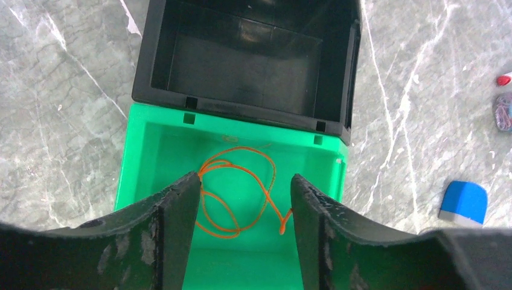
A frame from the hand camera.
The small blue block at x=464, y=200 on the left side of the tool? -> Nope
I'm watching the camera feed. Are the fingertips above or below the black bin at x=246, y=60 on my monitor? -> Below
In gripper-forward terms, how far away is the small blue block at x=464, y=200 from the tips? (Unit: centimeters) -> ~5.7 centimeters
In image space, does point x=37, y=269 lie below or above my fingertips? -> Below
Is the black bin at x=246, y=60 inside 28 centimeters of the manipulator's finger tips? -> Yep
